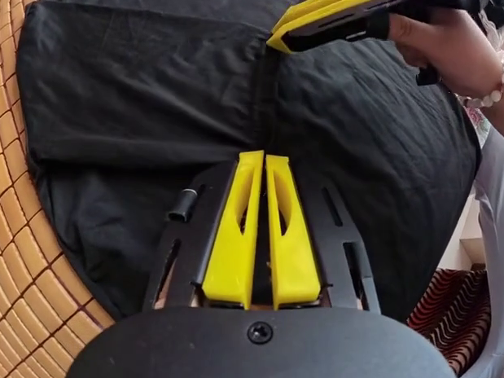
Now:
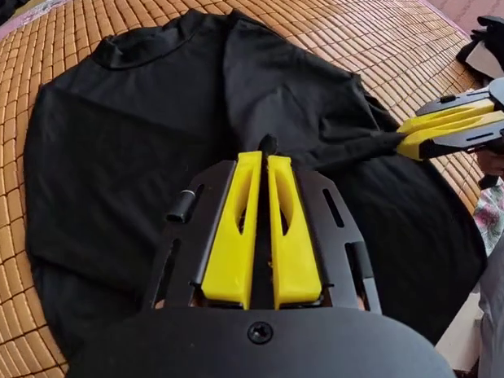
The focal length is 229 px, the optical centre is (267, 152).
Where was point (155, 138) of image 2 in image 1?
[168, 26]
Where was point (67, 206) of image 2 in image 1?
[75, 103]
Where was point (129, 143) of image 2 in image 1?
[141, 33]
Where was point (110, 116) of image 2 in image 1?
[114, 15]
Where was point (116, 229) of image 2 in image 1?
[138, 111]
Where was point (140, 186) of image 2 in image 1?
[160, 68]
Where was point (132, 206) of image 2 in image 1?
[154, 86]
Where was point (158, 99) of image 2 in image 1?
out of view
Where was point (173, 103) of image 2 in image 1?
out of view
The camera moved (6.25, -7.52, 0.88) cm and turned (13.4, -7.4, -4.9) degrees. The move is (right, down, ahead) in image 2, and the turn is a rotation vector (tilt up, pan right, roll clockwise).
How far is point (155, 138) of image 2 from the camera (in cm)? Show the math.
Same point in image 1: (168, 26)
Lens distortion: too large to triangulate
Depth by eye: about 24.9 cm
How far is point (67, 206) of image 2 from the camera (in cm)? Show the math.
Same point in image 1: (75, 103)
Lens distortion: too large to triangulate
Depth by eye: about 18.7 cm
